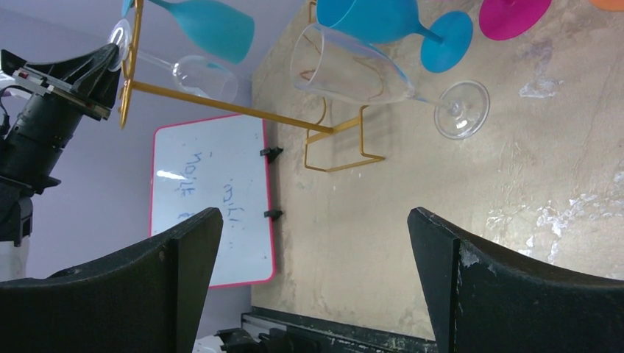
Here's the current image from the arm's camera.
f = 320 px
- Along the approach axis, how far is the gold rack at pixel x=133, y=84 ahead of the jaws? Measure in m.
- about 0.219 m
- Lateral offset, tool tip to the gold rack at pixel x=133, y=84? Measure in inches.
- left: 7.9 in
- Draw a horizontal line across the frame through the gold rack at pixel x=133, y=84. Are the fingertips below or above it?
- below
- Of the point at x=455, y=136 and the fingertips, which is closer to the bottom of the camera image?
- the fingertips
